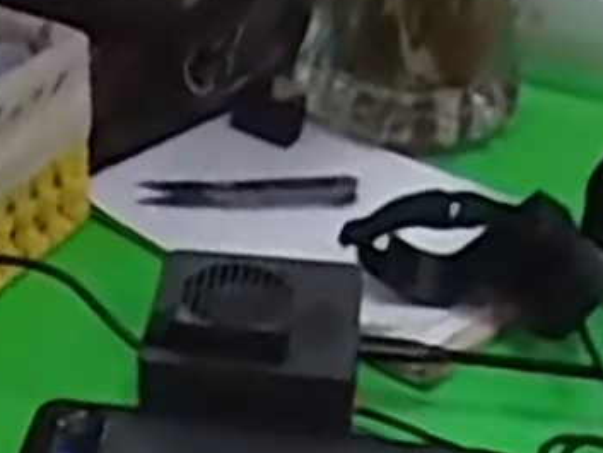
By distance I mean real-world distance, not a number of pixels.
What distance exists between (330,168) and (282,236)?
5.0 cm

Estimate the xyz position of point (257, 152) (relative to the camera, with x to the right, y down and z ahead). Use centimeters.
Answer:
(-2.2, -3.6, 66.1)

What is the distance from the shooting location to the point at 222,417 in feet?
1.526

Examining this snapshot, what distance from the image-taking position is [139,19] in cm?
68.9

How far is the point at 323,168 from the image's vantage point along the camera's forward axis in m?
0.649

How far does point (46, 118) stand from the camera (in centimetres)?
56.1

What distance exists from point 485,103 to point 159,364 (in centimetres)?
30.5

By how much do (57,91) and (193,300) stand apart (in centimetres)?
12.8

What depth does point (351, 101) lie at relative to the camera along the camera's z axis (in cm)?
71.1

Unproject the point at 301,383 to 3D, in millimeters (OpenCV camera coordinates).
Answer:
(0, 54, 470)

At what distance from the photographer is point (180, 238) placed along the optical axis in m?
0.607

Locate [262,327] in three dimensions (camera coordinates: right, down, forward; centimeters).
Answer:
(-1.4, 3.5, 47.5)

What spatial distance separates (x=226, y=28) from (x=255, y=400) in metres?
0.289

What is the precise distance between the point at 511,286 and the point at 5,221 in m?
0.212

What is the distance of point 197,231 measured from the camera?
2.010 ft

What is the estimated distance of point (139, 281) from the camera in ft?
1.828

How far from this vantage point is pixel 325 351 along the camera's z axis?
1.573 ft
